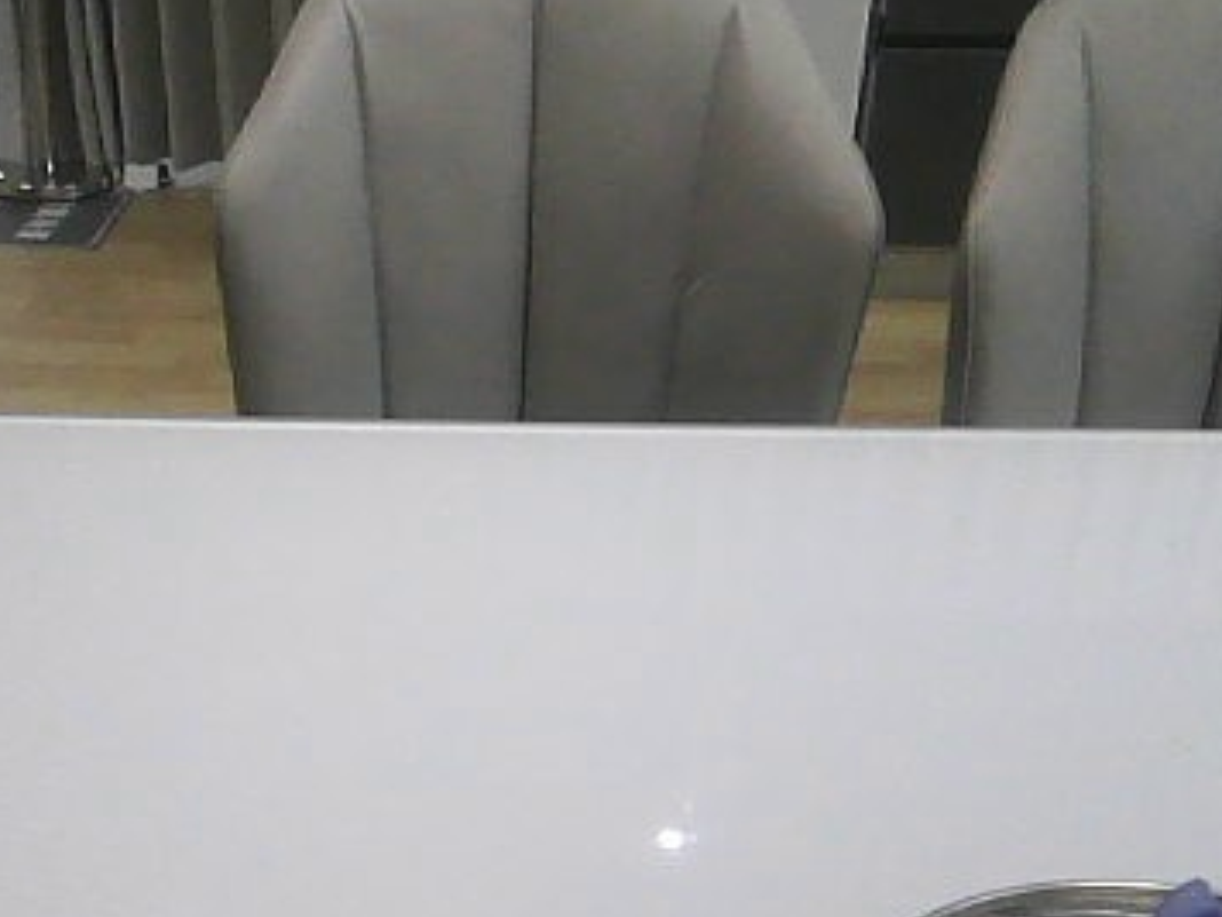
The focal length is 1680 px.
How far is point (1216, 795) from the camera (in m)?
0.607
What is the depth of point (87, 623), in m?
0.704
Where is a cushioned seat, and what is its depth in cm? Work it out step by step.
Location: (526, 190)
Edges: (221, 194), (873, 194)
Apparent size = 873 - 221 = 652 px
Physical size ≈ 45.6 cm
Distance from the camera = focal length * physical size / apparent size = 1680 * 45.6 / 652 = 117.5 cm
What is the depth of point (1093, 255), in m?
1.240
